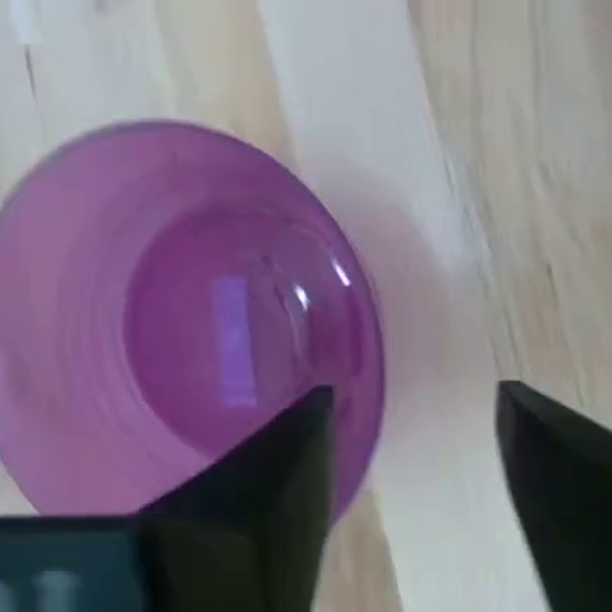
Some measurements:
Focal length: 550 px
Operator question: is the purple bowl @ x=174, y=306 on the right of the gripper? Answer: No.
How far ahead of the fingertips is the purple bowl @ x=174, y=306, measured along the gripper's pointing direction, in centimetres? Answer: 7.3
